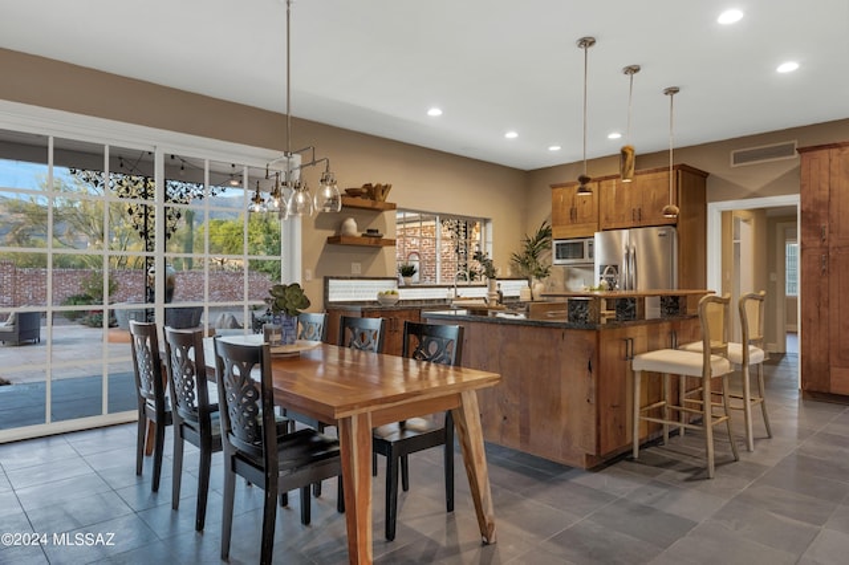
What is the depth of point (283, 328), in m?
2.996
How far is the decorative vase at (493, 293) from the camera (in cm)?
405.1
